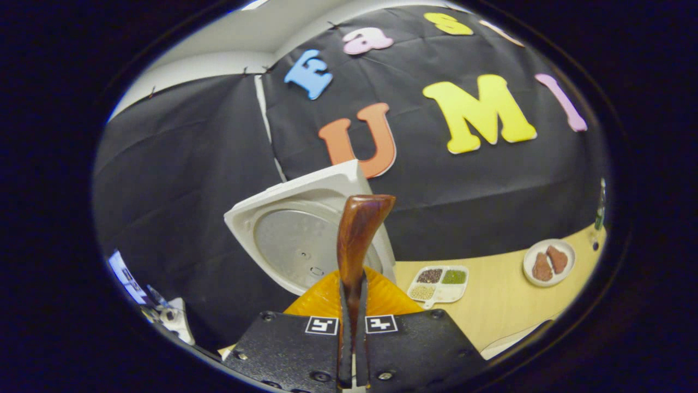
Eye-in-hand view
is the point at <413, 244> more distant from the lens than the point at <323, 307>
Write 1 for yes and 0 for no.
1
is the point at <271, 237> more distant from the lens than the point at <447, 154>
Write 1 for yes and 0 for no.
0
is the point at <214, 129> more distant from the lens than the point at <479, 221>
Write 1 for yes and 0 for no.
1
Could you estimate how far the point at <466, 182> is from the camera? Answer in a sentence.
Relative to the camera, the point at <466, 182> sits at a depth of 45.7 centimetres.
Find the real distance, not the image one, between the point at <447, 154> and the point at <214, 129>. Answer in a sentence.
The Euclidean distance from the point at <447, 154> to the point at <214, 129> measures 107.8 centimetres.
